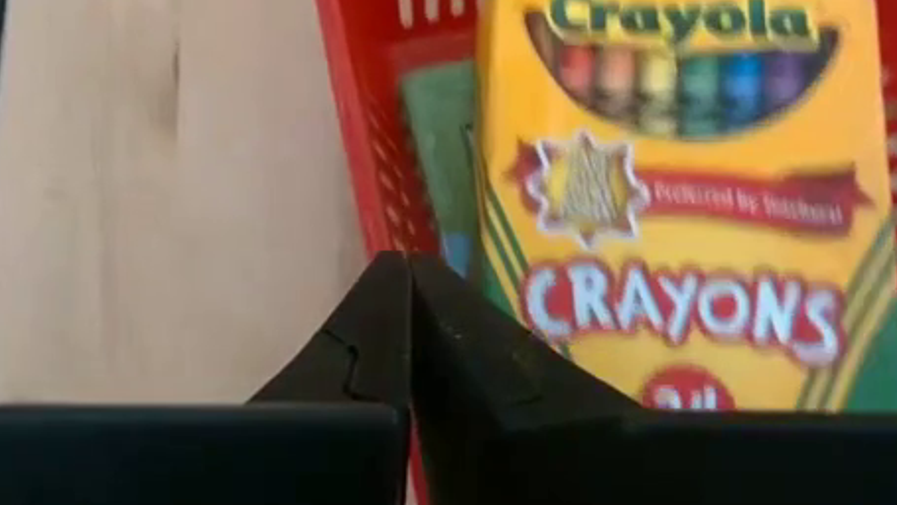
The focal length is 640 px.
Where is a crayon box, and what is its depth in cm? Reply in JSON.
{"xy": [685, 221], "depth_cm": 11.3}
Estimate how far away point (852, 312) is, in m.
0.108
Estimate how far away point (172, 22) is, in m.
0.195
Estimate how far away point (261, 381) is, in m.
0.168
